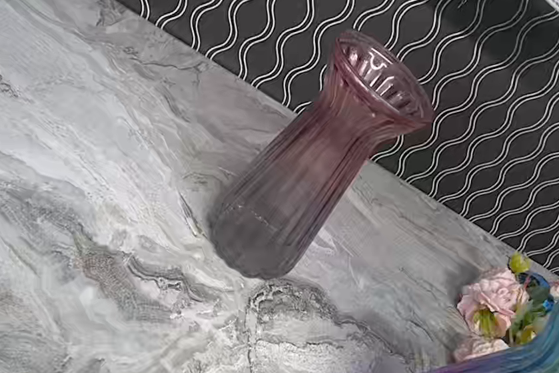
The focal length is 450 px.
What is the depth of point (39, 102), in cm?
44.3
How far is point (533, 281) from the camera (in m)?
0.68
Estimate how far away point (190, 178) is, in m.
0.49
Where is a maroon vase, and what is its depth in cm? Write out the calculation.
Pixel: (272, 209)
Endpoints: (218, 254), (400, 62)
Size in the image = sqrt((400 - 218)**2 + (254 - 62)**2) = 265 px
Real size ~ 22.7 cm
Depth = focal length * real size / size in the image = 450 * 22.7 / 265 = 38.5 cm
